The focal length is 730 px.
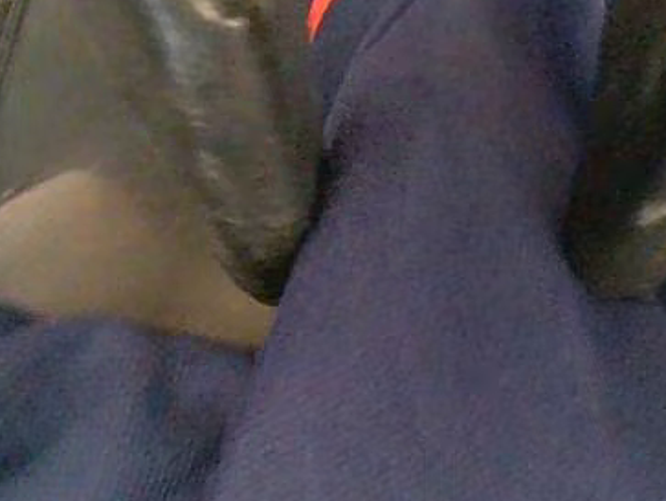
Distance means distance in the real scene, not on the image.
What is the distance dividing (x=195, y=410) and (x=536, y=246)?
0.04 metres

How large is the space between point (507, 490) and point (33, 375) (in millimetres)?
51

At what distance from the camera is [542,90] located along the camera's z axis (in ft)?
0.34

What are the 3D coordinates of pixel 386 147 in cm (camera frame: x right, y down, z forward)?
(0.6, -1.2, 8.8)

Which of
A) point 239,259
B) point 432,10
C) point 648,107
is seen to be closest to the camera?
point 648,107

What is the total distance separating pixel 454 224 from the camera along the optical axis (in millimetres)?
85

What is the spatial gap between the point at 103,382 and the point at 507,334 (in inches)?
1.73

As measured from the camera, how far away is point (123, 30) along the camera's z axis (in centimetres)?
6.0

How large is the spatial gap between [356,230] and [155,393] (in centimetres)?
2.8

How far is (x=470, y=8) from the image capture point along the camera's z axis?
11.2 centimetres

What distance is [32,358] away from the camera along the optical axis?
3.08 inches

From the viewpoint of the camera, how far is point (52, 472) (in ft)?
0.25

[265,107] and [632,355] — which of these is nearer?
[265,107]

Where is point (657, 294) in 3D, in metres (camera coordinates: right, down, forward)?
(0.043, 0.006, 0.093)

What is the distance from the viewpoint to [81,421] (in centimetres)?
7.7

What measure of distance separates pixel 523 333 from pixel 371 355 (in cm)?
1.9

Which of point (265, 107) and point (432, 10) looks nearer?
point (265, 107)

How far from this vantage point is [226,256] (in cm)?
8.6

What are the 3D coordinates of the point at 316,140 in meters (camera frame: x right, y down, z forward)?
(-0.002, -0.011, 0.075)

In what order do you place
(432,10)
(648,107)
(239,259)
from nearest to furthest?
(648,107) < (239,259) < (432,10)

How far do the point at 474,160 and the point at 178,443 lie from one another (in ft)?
0.16

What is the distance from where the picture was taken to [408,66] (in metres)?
0.10

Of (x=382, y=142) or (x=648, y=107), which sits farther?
(x=382, y=142)
